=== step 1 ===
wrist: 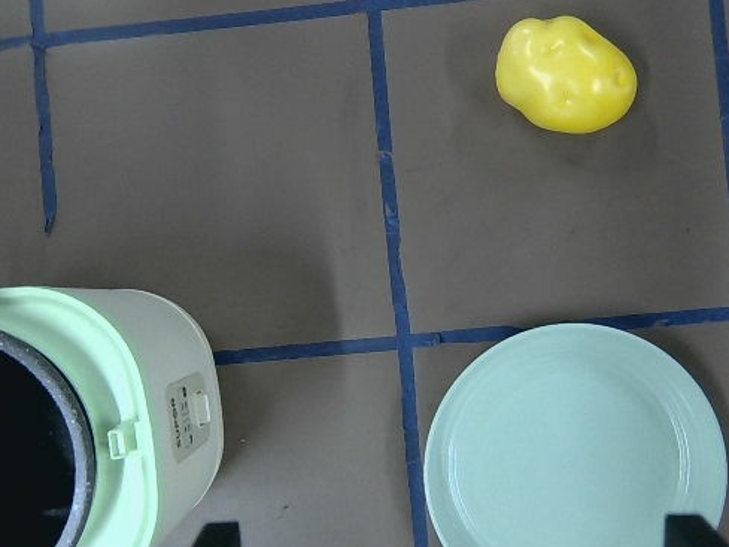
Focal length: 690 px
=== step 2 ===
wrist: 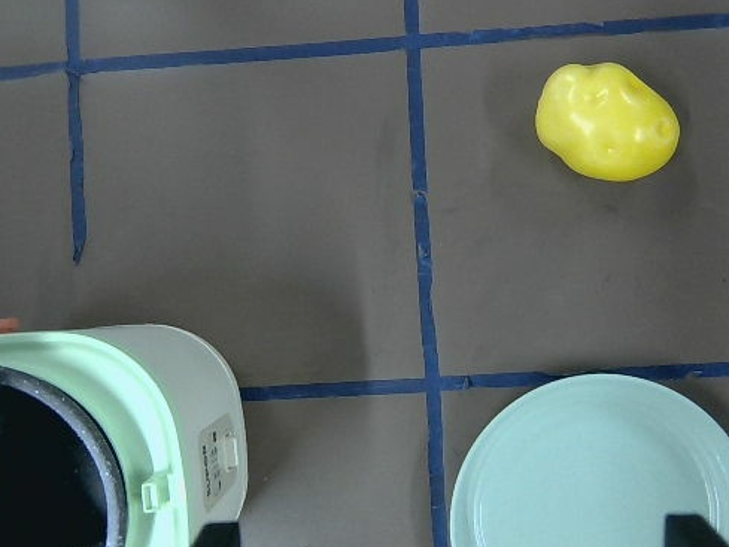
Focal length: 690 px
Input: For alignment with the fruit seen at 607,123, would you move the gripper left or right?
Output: right
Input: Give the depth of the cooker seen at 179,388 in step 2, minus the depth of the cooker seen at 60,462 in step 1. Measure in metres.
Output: -0.086 meters
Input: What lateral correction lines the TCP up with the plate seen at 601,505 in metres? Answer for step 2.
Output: right by 0.126 meters
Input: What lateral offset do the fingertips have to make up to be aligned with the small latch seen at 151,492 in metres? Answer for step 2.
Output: left by 0.123 meters
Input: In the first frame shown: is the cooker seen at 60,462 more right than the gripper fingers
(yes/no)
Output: no
